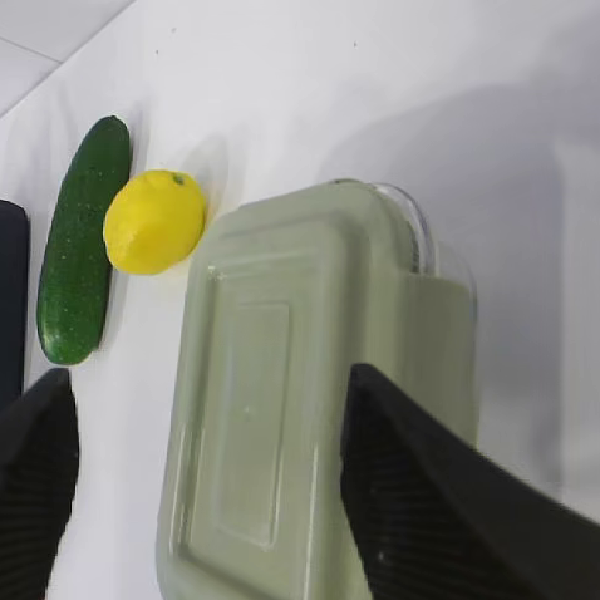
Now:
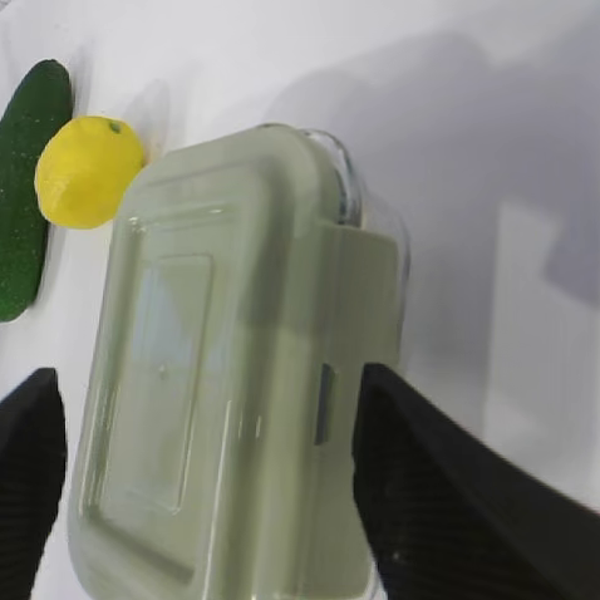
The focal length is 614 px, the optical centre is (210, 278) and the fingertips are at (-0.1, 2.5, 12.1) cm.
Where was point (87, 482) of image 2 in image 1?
[176, 520]
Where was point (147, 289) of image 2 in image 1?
[227, 335]
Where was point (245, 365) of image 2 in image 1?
[332, 408]
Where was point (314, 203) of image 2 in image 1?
[389, 254]
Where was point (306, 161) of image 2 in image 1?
[380, 215]
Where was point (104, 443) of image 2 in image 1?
[191, 483]
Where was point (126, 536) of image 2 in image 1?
[218, 572]
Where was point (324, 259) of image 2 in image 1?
[403, 307]
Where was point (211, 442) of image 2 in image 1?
[302, 482]
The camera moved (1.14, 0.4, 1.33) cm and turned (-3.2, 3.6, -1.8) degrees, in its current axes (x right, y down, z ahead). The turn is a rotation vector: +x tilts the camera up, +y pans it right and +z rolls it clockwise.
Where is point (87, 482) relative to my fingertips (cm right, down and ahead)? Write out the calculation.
Match in image 1: (176, 520)
Lens distortion: small
Corrected for the turn = (176, 520) rotated by (3.2, -3.6, 1.8) degrees = (131, 481)
Shift in x = 131 - 87 = 44 px
Pixels from centre = 131 - 210 = -79 px
Depth = (focal length · move right - pixels from centre · move ahead) / shift = (614 · 1.14 - (-79) · 1.33) / 44 = (699.96 - (-105.07)) / 44 = 805.03 / 44 = 18.3 cm
Right of the camera = (x - centre x) · depth / focal length = (87 - 210) · 18.3 / 614 = -3.7 cm
Down from the camera = (y - centre y) · depth / focal length = (482 - 278) · 18.3 / 614 = 6.1 cm
From the fingertips = (right, down, depth) - fingertips = (-3.7, 6.1, 18.3) - (-0.1, 2.5, 12.1) = (-3.6, 3.6, 6.2) cm
Between the fingers? no
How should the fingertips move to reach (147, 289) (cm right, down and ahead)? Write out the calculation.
Match in image 1: (227, 335)
Lens distortion: small
Corrected for the turn = (227, 335) rotated by (3.2, -3.6, 1.8) degrees = (187, 300)
Shift in x = 187 - 147 = 40 px
Pixels from centre = 187 - 210 = -23 px
Depth = (focal length · move right - pixels from centre · move ahead) / shift = (614 · 1.14 - (-23) · 1.33) / 40 = (699.96 - (-30.59)) / 40 = 730.55 / 40 = 18.3 cm
Right of the camera = (x - centre x) · depth / focal length = (147 - 210) · 18.3 / 614 = -1.9 cm
Down from the camera = (y - centre y) · depth / focal length = (289 - 278) · 18.3 / 614 = 0.3 cm
From the fingertips = (right, down, depth) - fingertips = (-1.9, 0.3, 18.3) - (-0.1, 2.5, 12.1) = (-1.8, -2.2, 6.2) cm
Between the fingers? no
